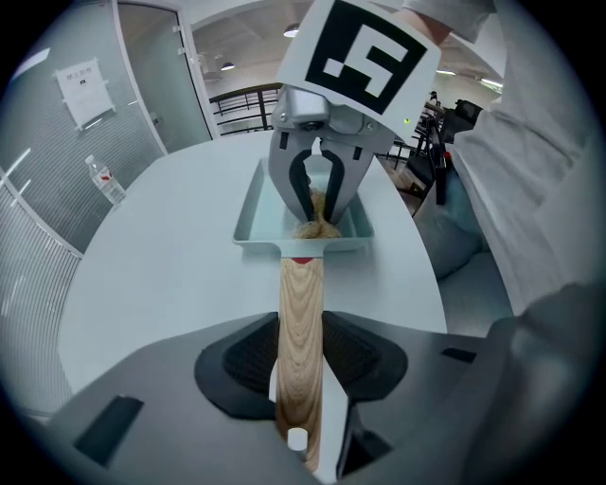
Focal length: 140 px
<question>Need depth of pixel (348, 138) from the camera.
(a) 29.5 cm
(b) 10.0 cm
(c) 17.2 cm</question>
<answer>(b)</answer>
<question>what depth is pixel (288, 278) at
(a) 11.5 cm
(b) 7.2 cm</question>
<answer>(a)</answer>
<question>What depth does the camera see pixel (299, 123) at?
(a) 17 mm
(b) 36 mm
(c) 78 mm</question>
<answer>(c)</answer>
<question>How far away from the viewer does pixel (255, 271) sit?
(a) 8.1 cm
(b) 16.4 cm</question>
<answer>(b)</answer>
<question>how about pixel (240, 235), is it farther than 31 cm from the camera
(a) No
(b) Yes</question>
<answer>(a)</answer>
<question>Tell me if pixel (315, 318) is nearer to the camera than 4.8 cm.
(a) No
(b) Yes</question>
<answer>(a)</answer>
